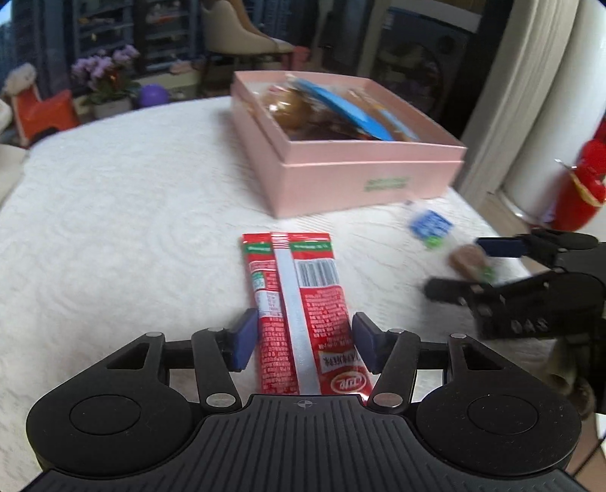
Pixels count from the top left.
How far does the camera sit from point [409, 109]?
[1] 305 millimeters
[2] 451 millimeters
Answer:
[1] 305 millimeters
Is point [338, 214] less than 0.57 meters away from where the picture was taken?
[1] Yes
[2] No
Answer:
[1] Yes
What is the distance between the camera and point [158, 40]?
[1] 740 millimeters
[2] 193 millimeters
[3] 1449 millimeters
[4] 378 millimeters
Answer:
[3] 1449 millimeters
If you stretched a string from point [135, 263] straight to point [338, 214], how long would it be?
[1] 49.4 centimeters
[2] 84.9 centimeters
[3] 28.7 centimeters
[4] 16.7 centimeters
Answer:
[4] 16.7 centimeters
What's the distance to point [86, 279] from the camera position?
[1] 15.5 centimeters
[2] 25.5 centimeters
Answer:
[1] 15.5 centimeters
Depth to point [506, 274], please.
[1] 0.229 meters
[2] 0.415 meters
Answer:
[1] 0.229 meters
